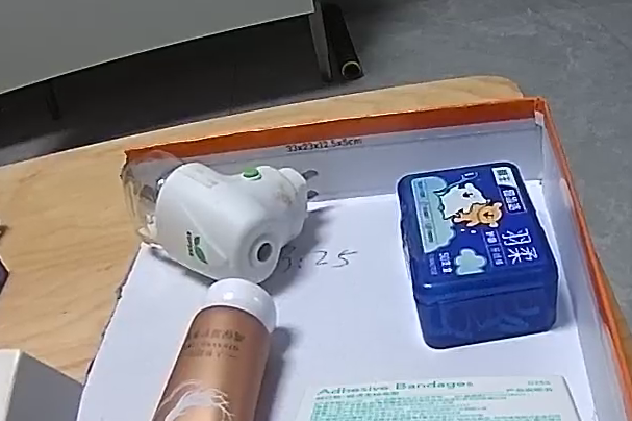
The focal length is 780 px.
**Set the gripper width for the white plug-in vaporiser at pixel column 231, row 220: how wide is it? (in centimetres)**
4.8cm.

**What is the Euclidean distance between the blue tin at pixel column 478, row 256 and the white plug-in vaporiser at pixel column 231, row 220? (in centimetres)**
11.2cm.

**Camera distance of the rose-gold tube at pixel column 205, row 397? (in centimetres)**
27.8cm.

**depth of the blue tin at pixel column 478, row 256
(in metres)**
0.311m.

